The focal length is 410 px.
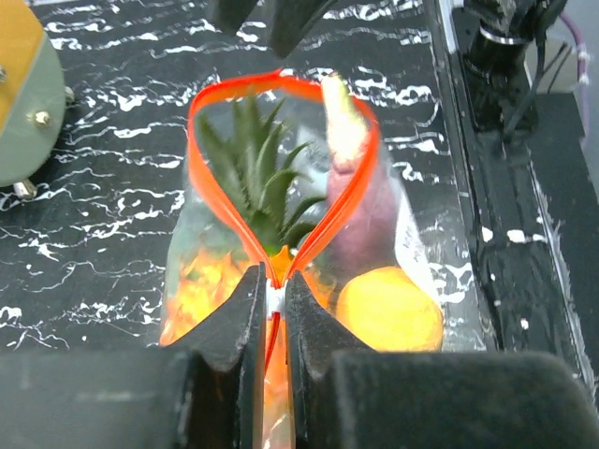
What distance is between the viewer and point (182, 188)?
49.0 cm

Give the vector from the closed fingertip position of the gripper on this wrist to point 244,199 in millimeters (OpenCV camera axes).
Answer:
(-20, -33, 61)

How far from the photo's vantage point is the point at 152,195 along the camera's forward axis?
19.35 inches

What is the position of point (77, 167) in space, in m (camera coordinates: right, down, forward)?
(-0.295, -0.075, 0.523)

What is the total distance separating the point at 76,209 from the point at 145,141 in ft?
0.40

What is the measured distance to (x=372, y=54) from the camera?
54.1 centimetres

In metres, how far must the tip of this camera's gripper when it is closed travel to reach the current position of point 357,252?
0.07

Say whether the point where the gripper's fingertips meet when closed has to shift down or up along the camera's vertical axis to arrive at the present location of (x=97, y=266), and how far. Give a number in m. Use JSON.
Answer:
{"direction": "down", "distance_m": 0.029}

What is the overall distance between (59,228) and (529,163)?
55.7 cm

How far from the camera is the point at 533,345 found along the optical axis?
38.2 centimetres

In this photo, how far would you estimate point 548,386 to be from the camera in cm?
3.2

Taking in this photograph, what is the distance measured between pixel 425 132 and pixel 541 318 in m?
0.23

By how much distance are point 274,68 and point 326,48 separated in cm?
7.6

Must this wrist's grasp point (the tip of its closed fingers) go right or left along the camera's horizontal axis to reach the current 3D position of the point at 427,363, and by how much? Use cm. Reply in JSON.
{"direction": "right", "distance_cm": 1.9}

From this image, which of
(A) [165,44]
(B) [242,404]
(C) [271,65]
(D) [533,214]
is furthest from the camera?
(A) [165,44]

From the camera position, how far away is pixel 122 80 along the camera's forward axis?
0.58 meters

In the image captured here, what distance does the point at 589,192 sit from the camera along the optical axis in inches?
16.96

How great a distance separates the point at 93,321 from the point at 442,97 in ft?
1.59

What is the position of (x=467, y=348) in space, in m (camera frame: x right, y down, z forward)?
(0.158, 0.117, 0.385)

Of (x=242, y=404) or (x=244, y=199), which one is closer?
(x=242, y=404)

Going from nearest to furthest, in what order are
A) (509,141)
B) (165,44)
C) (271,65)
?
(509,141), (271,65), (165,44)

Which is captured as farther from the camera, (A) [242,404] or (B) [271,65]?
(B) [271,65]

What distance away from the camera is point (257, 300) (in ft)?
0.36

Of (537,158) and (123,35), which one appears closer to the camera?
(537,158)

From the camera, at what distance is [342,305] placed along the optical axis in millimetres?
207

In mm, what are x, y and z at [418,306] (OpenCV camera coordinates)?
(60, 41, 205)

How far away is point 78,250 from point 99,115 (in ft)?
0.66
